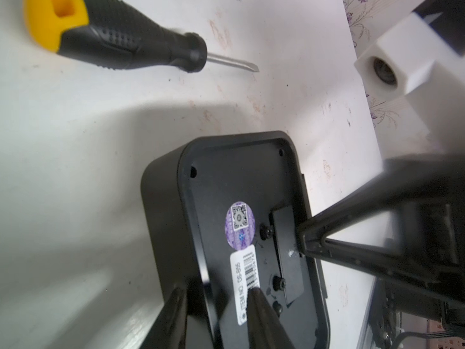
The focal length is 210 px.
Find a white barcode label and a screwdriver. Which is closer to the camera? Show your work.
White barcode label: at (243, 259), depth ≈ 10.3 cm
Screwdriver: at (86, 26), depth ≈ 8.0 cm
Compare the depths: 8.0 < 10.3
Closer to the camera: screwdriver
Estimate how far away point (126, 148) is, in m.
0.109
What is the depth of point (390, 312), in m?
0.350
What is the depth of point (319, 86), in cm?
30.1
